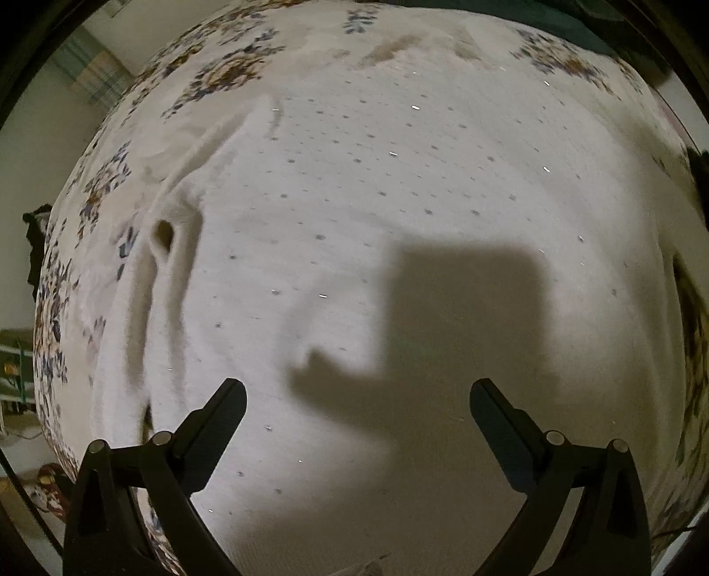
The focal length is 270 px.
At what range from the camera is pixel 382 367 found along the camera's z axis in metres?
0.159

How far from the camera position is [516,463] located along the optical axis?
6.5cm

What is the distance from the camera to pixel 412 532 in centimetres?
12.8

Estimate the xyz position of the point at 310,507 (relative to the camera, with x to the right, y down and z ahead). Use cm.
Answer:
(-3.2, 13.8, 14.3)

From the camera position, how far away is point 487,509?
12.4 centimetres

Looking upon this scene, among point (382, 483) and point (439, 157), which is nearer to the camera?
point (382, 483)

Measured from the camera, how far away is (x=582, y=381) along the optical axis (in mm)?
133

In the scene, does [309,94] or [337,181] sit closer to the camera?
[337,181]

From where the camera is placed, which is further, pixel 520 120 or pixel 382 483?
pixel 520 120

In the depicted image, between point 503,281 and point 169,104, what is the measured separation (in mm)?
590

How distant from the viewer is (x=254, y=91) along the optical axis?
10.32 inches

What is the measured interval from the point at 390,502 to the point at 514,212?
21.4 cm

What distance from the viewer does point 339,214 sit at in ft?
0.612

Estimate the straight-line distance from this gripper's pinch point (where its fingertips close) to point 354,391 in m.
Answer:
0.034

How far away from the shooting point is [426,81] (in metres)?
0.205

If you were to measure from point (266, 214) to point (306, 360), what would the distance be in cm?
11.6

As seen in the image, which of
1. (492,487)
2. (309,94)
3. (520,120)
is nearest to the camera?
(492,487)

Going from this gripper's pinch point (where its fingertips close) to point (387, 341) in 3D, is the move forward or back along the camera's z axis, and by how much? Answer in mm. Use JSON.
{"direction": "forward", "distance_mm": 32}

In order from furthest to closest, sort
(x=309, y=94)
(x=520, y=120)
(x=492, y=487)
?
(x=309, y=94), (x=520, y=120), (x=492, y=487)

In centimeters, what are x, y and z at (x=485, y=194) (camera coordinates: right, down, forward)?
(9.3, -7.8, 17.1)

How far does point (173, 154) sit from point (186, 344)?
263 millimetres

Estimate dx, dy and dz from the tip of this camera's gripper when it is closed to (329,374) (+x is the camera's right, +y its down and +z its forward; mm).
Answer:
(-17, 10, 33)

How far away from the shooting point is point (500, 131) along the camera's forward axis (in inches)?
6.95

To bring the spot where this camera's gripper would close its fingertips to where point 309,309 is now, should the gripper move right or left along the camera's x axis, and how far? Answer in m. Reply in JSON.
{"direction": "left", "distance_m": 0.031}

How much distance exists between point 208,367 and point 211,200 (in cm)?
14.9

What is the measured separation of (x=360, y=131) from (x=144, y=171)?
318 millimetres

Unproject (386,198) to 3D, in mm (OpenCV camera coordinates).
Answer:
(20, -74, 184)
